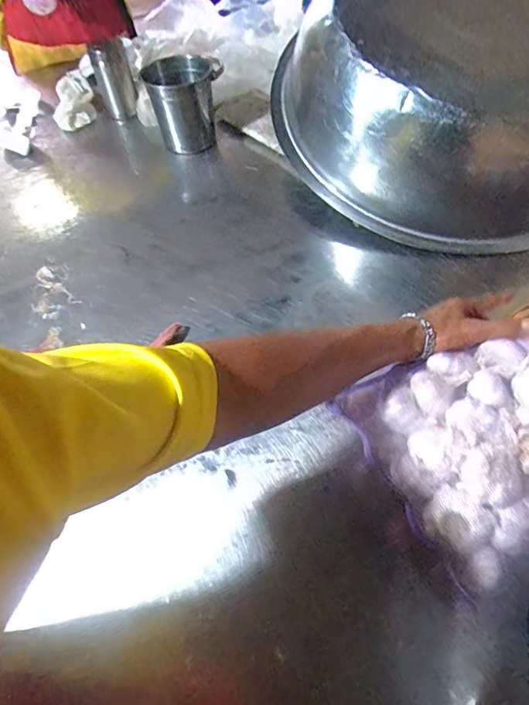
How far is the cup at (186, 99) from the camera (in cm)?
87.2
